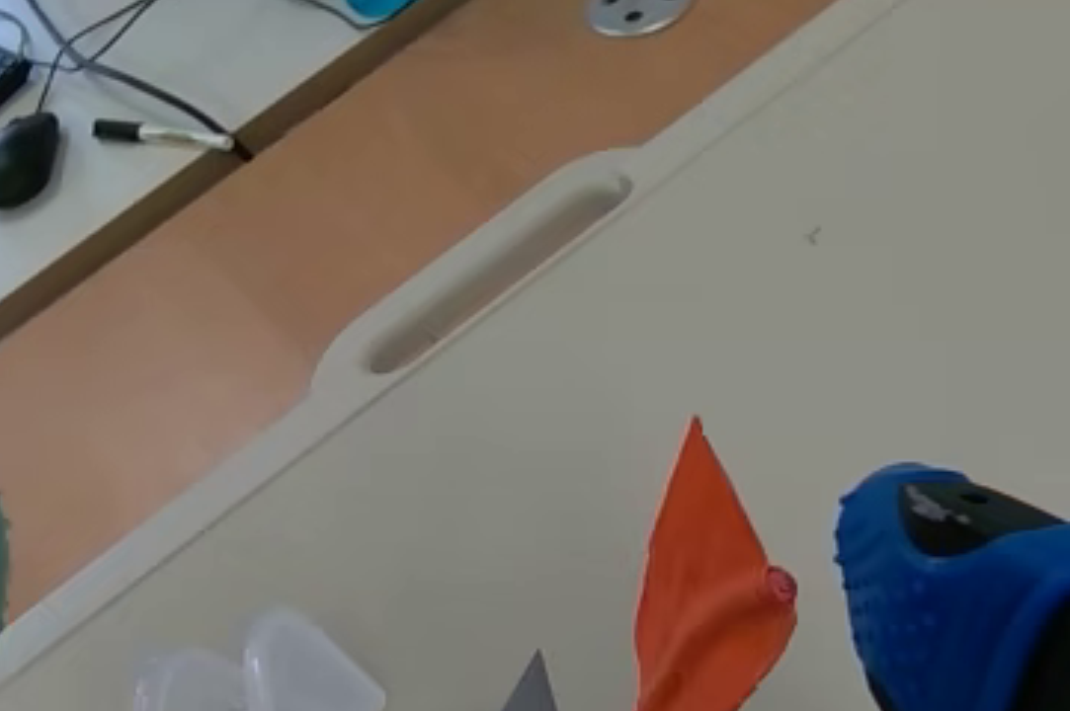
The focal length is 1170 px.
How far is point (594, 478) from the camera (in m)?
0.31
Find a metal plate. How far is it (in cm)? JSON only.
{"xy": [626, 10], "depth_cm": 78.6}
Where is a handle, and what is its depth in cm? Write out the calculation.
Pixel: (588, 188)
Edge pixels: (318, 390), (620, 166)
Size in pixels = sqrt((620 - 318)^2 + (390 - 166)^2) = 376 px
Real size: about 12.3 cm
Distance from the camera = focal length * real size / size in pixels = 1170 * 12.3 / 376 = 38.3 cm
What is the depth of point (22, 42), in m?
0.98
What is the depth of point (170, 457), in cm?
67.4
